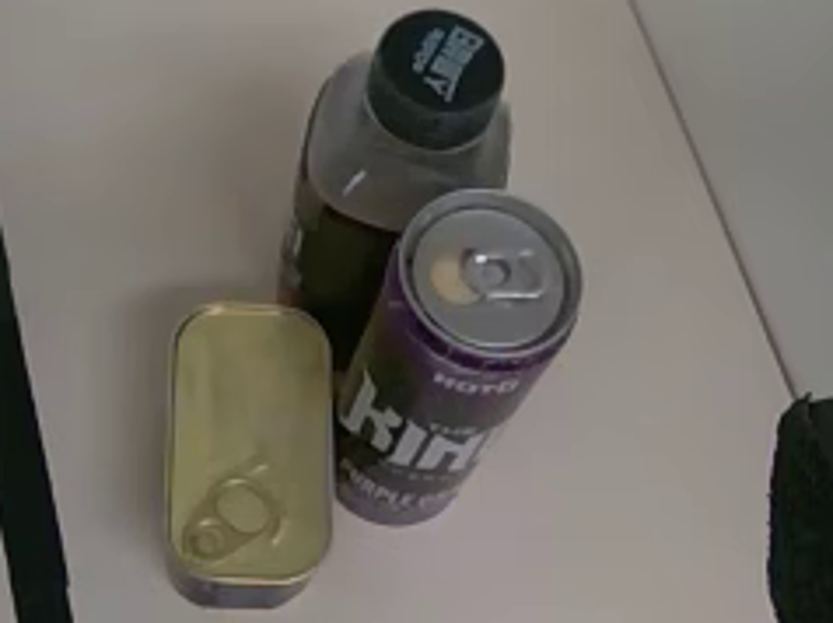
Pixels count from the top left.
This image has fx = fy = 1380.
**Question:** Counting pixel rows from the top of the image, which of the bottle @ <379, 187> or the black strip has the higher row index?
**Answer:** the black strip

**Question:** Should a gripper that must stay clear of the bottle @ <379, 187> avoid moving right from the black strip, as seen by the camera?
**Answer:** yes

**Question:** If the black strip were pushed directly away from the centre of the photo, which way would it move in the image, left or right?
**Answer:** left

